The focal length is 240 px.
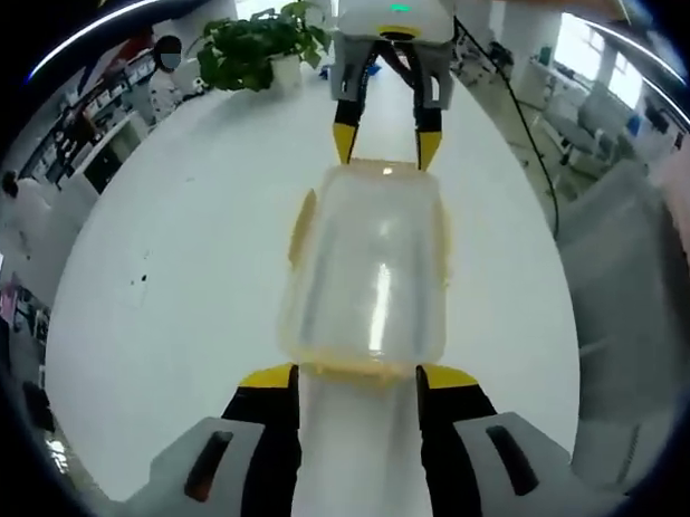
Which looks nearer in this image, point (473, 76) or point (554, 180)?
point (554, 180)

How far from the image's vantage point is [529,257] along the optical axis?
227 millimetres

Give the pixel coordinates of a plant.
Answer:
[258,46]

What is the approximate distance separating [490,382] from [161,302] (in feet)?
1.285

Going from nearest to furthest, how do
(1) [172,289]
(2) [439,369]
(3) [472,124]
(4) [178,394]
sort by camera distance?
(2) [439,369], (4) [178,394], (1) [172,289], (3) [472,124]

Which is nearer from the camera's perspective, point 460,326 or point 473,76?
point 460,326

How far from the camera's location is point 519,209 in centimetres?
26.4

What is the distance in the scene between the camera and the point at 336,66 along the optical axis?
14.7 cm

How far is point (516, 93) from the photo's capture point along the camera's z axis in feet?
6.472

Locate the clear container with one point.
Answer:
(370,284)

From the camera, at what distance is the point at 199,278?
0.254 metres

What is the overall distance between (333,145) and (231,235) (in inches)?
8.42

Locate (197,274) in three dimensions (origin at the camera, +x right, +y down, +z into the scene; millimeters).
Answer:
(-188, 20, 257)

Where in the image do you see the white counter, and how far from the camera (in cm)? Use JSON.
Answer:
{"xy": [181, 277], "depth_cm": 25.8}

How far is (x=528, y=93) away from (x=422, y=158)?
11.638 feet

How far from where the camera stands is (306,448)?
0.157 meters

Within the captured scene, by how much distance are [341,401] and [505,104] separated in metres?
3.400

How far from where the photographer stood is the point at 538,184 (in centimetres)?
127.7

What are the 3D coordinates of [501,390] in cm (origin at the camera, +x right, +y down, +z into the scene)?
(14.7, 12.7, 16.2)

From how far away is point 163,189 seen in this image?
0.370m
